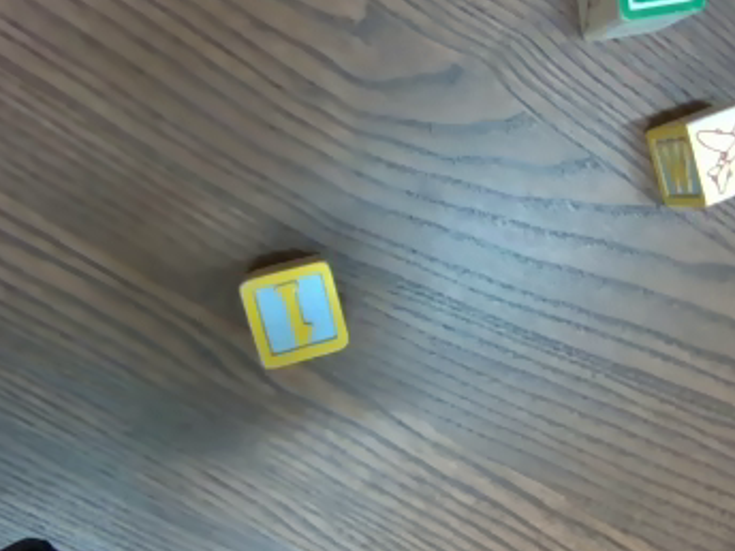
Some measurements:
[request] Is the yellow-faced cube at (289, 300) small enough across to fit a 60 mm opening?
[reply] Yes.
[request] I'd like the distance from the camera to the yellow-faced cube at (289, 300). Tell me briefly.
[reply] Close to 224 mm.
